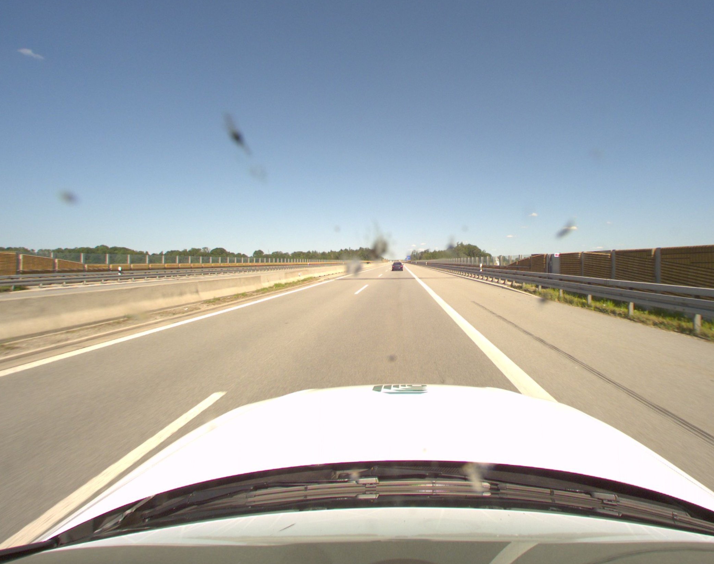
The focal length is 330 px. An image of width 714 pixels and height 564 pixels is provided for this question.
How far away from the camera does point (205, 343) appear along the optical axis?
681 cm

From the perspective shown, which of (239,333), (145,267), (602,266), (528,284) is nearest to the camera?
(239,333)

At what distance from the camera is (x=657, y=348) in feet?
16.8

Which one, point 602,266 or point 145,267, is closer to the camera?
point 602,266

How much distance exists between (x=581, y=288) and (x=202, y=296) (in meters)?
13.7

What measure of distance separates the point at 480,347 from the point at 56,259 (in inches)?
1125

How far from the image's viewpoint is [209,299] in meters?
13.8

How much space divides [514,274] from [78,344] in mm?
17522

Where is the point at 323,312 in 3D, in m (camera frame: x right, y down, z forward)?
(-0.96, 0.90, 10.38)

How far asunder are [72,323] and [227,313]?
11.5ft

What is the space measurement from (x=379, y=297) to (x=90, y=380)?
405 inches

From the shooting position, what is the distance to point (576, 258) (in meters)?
13.1

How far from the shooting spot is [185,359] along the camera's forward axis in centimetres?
585

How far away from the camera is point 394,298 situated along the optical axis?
13624mm

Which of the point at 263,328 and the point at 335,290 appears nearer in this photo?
the point at 263,328

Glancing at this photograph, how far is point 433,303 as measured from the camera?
38.9 feet

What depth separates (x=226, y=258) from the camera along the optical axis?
150 feet

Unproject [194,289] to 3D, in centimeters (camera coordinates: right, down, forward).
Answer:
(-592, 22, 1319)

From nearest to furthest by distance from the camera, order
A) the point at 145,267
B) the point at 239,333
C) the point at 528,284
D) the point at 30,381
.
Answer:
1. the point at 30,381
2. the point at 239,333
3. the point at 528,284
4. the point at 145,267

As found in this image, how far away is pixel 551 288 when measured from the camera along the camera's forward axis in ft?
38.7

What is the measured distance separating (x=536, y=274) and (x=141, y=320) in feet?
49.0

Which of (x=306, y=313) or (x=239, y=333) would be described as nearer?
(x=239, y=333)

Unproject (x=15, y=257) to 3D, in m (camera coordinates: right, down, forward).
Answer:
(-19.66, -1.51, 21.80)
